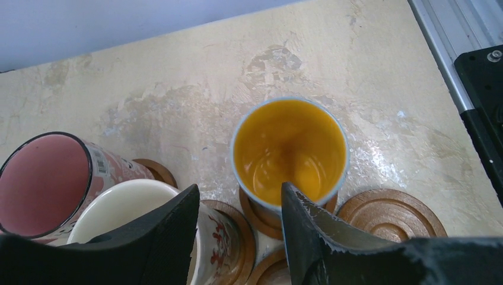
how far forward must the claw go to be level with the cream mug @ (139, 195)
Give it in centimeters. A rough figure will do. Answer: 1 cm
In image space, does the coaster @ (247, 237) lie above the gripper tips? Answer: no
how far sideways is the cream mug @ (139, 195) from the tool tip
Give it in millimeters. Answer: left by 73 mm
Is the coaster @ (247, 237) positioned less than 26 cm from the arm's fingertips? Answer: yes
